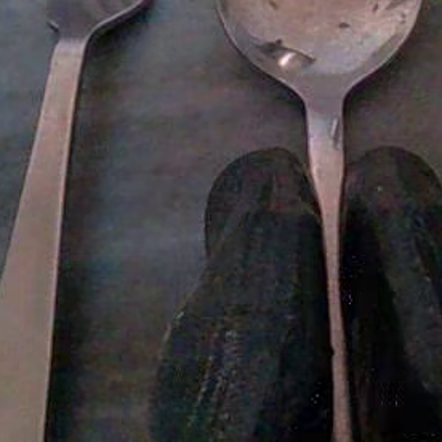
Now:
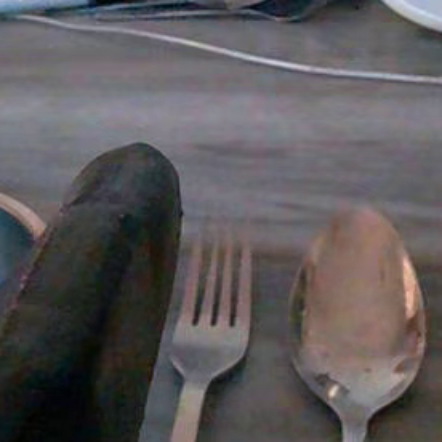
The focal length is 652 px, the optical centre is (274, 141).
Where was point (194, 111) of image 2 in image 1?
out of view
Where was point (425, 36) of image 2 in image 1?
out of view
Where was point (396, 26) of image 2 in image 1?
out of view
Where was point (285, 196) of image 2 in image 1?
out of view
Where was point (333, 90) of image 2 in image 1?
out of view
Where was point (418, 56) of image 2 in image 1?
out of view
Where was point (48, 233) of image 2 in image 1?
on the gripper
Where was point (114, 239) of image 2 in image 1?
on the gripper
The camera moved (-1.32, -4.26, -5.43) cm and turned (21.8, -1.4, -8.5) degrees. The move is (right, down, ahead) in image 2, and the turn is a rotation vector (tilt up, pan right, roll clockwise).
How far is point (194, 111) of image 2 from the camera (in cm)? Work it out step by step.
Same point in image 1: out of view, so can't triangulate
Depth ≈ 33.7 cm
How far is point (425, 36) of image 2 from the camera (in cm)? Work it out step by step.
Same point in image 1: out of view, so can't triangulate
Depth ≈ 41.9 cm
